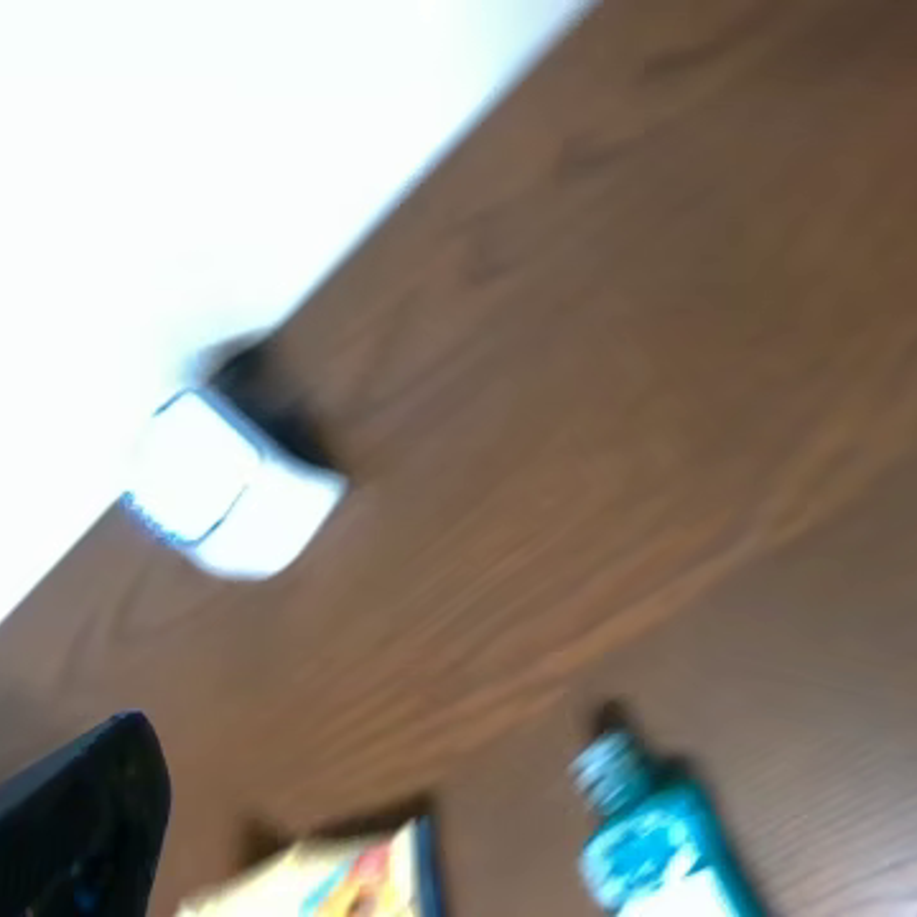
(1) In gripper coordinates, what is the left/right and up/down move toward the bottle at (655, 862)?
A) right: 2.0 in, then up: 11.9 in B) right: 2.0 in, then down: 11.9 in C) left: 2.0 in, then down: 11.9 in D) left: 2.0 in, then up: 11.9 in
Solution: B
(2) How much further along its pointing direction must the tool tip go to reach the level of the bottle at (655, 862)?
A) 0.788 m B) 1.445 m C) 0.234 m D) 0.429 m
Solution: C
